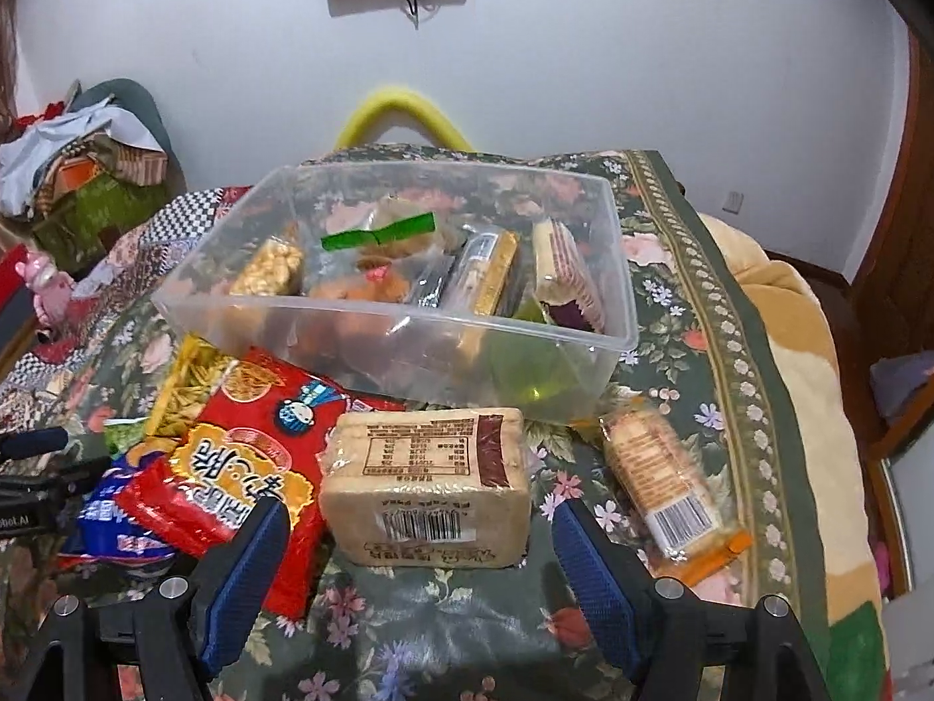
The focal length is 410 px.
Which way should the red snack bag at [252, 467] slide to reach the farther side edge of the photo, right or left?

Right.

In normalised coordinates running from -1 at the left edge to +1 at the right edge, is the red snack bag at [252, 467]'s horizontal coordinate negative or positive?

Negative.

